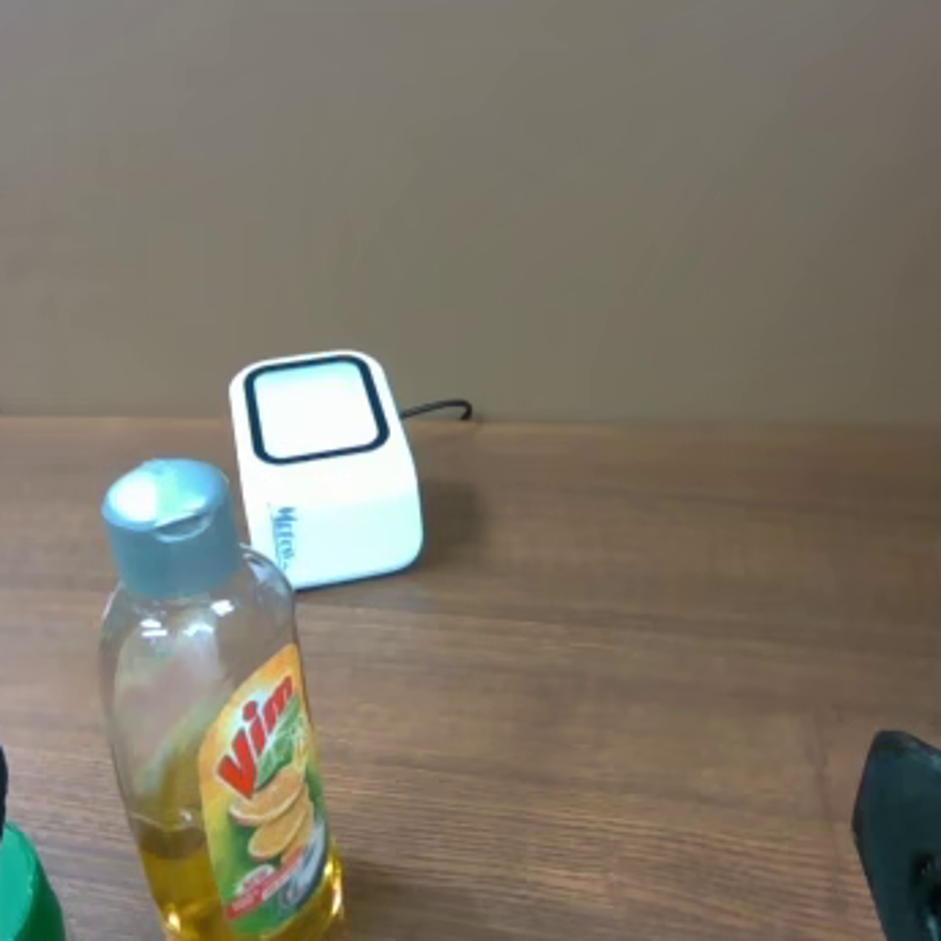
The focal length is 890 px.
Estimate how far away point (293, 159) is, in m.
0.59
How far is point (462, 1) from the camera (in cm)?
52.5
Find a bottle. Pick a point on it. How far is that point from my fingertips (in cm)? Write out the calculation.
Where the fingertips would meet: pixel (428, 772), depth ≈ 9.5 cm
Bottle: pixel (200, 642), depth ≈ 22.9 cm
Ahead = object depth - fingertip depth = 22.9 - 9.5 = 13.4 cm
Right of the fingertips ≈ -5.9 cm
Down from the fingertips ≈ 1.5 cm
Straight-line distance = √(ahead² + right² + down²) = √(13.4² + (-5.9)² + 1.5²) = 14.7 cm
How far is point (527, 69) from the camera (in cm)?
53.5
